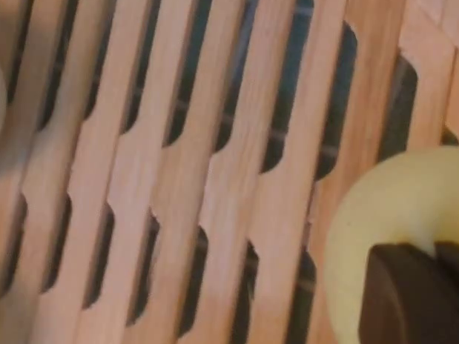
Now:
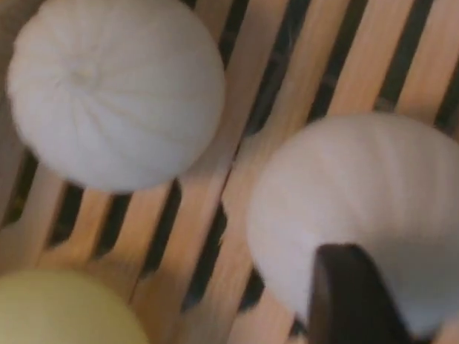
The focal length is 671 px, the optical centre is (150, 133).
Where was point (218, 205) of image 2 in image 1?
[20, 198]
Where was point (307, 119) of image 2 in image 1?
[85, 113]
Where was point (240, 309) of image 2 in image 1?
[43, 288]
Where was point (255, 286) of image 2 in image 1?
[54, 264]
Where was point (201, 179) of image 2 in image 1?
[4, 177]
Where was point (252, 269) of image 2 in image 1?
[50, 249]
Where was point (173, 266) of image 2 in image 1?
out of view
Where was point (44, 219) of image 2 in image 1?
out of view
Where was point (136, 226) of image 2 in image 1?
out of view
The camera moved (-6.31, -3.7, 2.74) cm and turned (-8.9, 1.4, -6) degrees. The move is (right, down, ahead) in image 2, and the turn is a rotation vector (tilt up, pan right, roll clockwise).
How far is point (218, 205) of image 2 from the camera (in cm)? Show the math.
Same point in image 1: (20, 198)
Lens distortion: small
Corrected for the turn = (20, 198) rotated by (8.9, -1.4, 6) degrees = (2, 79)
Disparity in x = 2 − 218 = -216 px
Pixels from centre = 2 − 150 = -148 px
Depth = (focal length × move right − pixels from centre × move ahead) / disparity = (671 × (-6.31) − (-148) × 2.74) / (-216) = (-4234.01 − (-405.52)) / (-216) = -3828.49 / (-216) = 17.7 cm
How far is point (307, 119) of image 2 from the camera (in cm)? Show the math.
Same point in image 1: (85, 113)
Lens distortion: small
Corrected for the turn = (85, 113) rotated by (8.9, -1.4, 6) degrees = (75, 0)
Disparity in x = 75 − 307 = -232 px
Pixels from centre = 75 − 150 = -75 px
Depth = (focal length × move right − pixels from centre × move ahead) / disparity = (671 × (-6.31) − (-75) × 2.74) / (-232) = (-4234.01 − (-205.5)) / (-232) = -4028.51 / (-232) = 17.4 cm
